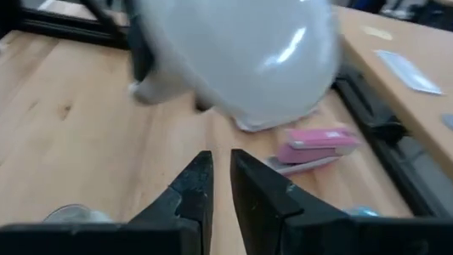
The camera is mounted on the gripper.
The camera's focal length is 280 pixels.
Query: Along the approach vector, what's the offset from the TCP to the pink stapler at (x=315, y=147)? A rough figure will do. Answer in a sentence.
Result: In the pointing direction, the distance still to close between the jaws and the pink stapler at (x=315, y=147) is 24 centimetres.
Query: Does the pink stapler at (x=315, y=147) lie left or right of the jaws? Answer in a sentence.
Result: The side of the gripper that the pink stapler at (x=315, y=147) is on is the right.
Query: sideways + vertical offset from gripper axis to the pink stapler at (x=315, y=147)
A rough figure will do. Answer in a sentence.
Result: To center the pink stapler at (x=315, y=147) on the tool axis, the gripper moves 16 centimetres right and 11 centimetres down.
